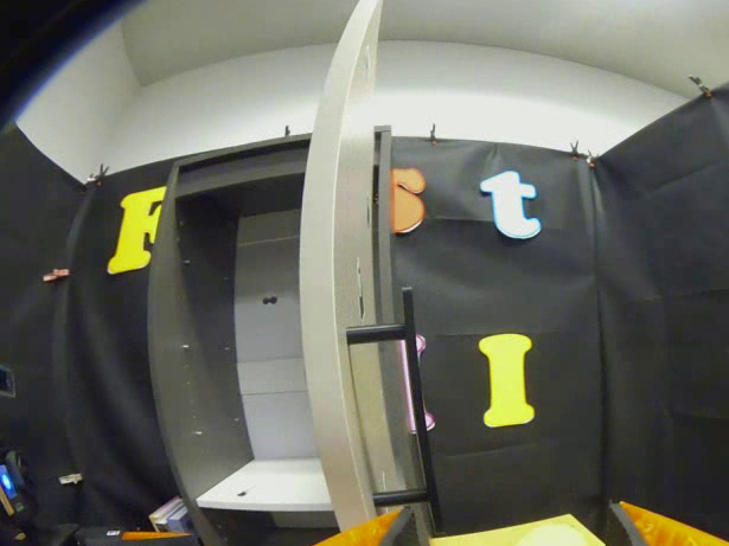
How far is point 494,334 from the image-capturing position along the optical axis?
3.264 ft

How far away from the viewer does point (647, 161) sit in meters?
0.89

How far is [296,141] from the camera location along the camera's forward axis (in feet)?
2.10

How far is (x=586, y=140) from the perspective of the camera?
50.31 inches

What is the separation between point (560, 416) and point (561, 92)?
1.58 metres

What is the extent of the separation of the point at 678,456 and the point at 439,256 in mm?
908

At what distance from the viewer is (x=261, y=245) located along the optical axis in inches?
33.36

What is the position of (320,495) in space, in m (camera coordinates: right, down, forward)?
(-0.090, 0.340, 0.456)

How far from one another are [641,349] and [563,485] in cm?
53.5

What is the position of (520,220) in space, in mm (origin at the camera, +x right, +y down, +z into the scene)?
(466, -194, 1095)

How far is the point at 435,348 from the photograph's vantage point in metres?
0.98

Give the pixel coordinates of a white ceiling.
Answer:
[479,1]

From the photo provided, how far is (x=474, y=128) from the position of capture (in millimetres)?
1294

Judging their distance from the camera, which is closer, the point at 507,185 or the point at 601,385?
the point at 601,385

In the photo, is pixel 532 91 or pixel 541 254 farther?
pixel 532 91

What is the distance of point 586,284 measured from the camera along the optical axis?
40.45 inches

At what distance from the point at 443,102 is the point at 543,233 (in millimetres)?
749

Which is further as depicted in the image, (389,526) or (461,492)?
(461,492)
